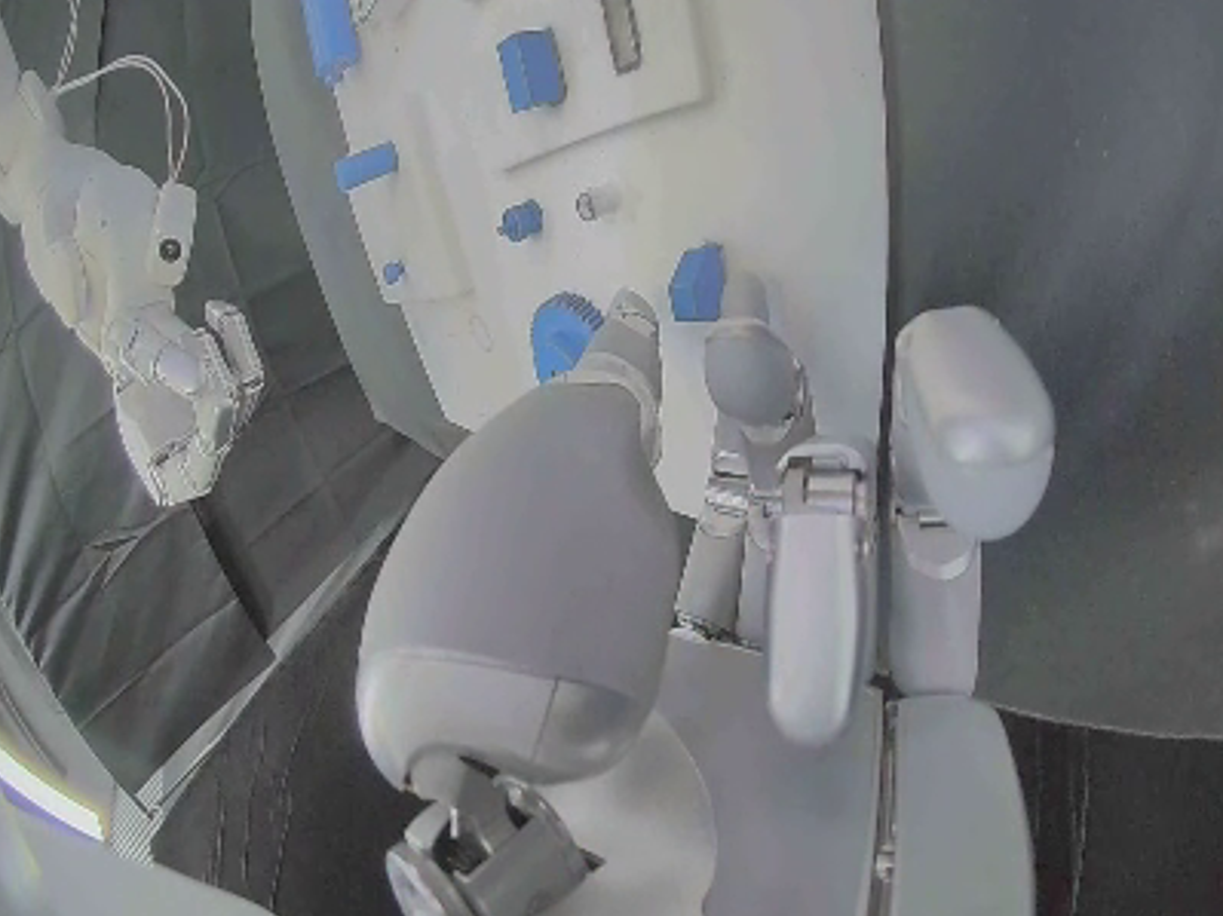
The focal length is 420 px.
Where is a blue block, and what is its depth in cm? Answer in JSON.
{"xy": [531, 59], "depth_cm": 12.4}
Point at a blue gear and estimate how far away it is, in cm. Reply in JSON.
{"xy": [562, 332], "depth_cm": 20.3}
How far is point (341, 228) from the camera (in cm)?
38.5
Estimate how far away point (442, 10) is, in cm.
15.8
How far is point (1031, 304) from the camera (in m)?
0.10
